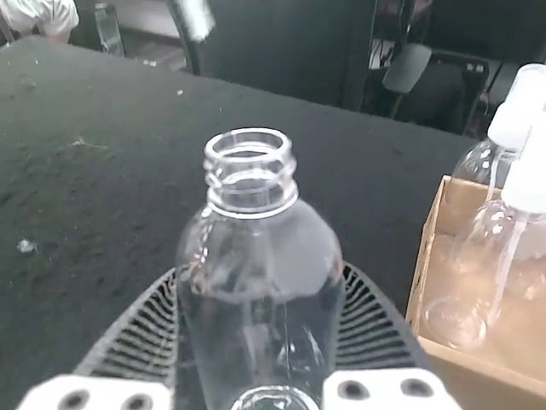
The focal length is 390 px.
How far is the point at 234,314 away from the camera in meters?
0.10

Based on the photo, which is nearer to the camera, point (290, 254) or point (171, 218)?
point (290, 254)

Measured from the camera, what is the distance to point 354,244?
0.941 feet

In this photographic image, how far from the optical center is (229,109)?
0.43 m

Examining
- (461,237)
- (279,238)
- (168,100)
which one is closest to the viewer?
(279,238)

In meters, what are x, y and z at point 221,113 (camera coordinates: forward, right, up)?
(0.423, -0.051, 0.096)

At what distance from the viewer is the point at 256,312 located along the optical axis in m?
0.10

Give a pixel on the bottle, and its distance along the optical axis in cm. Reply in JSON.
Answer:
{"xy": [256, 273], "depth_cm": 9.9}

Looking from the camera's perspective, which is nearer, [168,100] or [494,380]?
[494,380]

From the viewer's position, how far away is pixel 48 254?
284 millimetres

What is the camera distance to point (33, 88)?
1.551ft

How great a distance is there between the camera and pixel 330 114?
0.42 meters

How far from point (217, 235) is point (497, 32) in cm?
162.7

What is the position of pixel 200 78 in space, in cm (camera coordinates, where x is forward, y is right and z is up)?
(48.4, -8.5, 15.3)

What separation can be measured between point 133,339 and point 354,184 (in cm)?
27.2

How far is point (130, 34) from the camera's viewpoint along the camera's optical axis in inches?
80.80

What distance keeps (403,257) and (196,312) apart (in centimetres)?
21.0

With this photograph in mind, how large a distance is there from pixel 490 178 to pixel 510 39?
4.694ft
